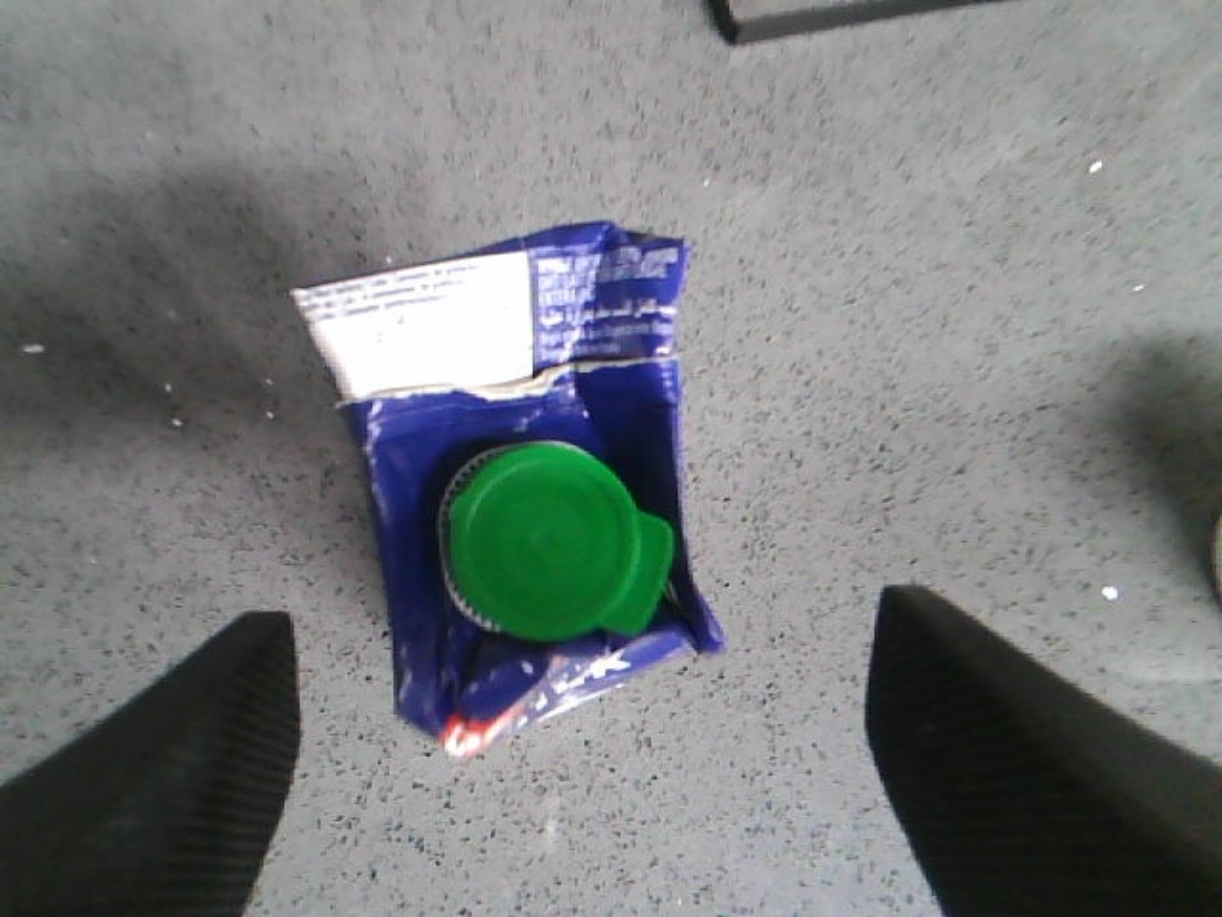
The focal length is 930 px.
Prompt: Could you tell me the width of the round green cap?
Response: 40 millimeters or so.

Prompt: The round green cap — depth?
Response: It's about 156 millimeters away.

